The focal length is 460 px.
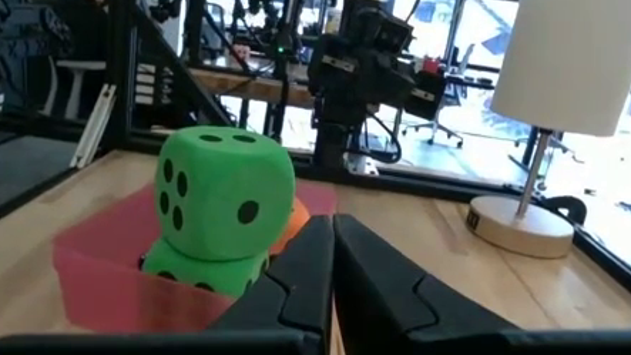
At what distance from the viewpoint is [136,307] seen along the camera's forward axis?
1.060 feet

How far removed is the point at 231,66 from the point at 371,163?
4.181 feet

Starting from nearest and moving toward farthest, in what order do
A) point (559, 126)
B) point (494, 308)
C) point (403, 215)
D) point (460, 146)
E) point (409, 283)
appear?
point (409, 283)
point (494, 308)
point (559, 126)
point (403, 215)
point (460, 146)

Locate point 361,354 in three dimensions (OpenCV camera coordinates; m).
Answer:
(0.008, 0.031, 0.082)

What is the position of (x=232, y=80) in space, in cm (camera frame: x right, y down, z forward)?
(-32.0, -37.4, 176.9)

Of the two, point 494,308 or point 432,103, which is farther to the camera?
point 432,103

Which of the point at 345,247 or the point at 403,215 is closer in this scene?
the point at 345,247

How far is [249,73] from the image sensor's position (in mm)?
1854

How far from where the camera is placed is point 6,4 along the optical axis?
2.757 ft

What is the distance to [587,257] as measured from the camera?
65.4 centimetres

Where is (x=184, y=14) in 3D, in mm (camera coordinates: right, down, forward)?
(-668, -827, 2305)

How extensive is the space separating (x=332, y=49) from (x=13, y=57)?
0.678 m

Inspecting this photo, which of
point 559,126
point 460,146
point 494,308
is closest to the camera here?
point 494,308

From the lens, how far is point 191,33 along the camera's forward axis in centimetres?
215.7

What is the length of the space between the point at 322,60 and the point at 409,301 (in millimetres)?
541

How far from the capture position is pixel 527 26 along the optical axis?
22.83 inches

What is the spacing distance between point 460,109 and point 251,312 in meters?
4.241

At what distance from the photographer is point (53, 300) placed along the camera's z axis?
378mm

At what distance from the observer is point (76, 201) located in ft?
1.825

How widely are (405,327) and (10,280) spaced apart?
1.435 ft

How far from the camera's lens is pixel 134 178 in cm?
65.8

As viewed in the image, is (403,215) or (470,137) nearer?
(403,215)

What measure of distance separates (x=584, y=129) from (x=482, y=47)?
3.740m
